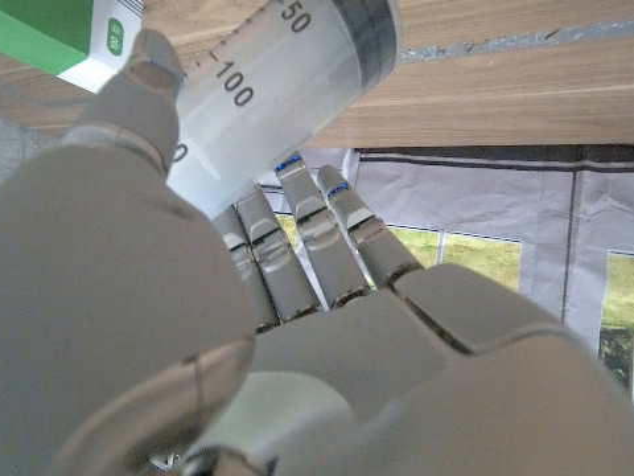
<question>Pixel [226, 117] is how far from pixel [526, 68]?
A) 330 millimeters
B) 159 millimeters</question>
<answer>A</answer>
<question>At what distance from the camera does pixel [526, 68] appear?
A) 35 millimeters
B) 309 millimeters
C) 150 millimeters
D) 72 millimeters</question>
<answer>B</answer>
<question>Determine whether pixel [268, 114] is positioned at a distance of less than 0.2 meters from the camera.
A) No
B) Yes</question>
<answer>B</answer>
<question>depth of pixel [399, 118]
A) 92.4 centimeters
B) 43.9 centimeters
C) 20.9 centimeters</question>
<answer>B</answer>
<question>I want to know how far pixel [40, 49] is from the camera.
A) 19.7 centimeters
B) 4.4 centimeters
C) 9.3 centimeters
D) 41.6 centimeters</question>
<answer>A</answer>
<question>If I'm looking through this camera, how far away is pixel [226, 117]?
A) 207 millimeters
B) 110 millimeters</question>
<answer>B</answer>
